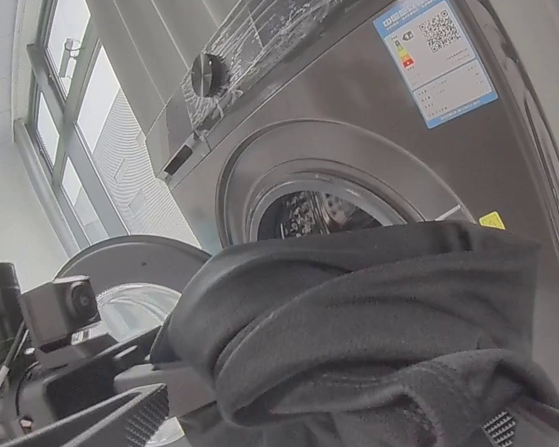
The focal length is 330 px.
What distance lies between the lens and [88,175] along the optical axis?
8.410 ft

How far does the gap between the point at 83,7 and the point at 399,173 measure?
95.89 inches

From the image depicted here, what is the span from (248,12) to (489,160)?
0.30 metres

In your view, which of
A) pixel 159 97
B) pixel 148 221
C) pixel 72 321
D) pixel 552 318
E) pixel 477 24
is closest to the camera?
pixel 72 321

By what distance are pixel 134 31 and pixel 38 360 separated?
1.32 m

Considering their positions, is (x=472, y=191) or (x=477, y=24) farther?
(x=472, y=191)

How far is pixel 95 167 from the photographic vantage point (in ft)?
8.42

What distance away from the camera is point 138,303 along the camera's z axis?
53.3cm

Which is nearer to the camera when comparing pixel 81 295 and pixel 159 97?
pixel 81 295

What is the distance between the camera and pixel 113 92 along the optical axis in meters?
1.98

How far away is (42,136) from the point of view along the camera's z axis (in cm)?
328.5

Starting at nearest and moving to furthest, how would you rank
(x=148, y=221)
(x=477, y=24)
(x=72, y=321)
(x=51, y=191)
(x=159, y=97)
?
(x=72, y=321)
(x=477, y=24)
(x=159, y=97)
(x=148, y=221)
(x=51, y=191)

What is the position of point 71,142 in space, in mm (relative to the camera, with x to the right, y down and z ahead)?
(-1790, -684, 2534)

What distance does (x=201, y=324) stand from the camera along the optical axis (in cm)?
10.4

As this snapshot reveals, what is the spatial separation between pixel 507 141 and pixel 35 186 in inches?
173.42

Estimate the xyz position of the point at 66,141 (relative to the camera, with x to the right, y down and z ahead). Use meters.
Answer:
(-1.845, -0.693, 2.535)

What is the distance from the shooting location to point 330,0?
0.26 metres

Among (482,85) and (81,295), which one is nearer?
(81,295)

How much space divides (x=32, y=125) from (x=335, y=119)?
14.329 feet

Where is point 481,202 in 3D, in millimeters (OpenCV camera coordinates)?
(181, -19, 260)

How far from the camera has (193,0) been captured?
0.91 m

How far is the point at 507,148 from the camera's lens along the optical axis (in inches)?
8.88

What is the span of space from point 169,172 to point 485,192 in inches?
20.76
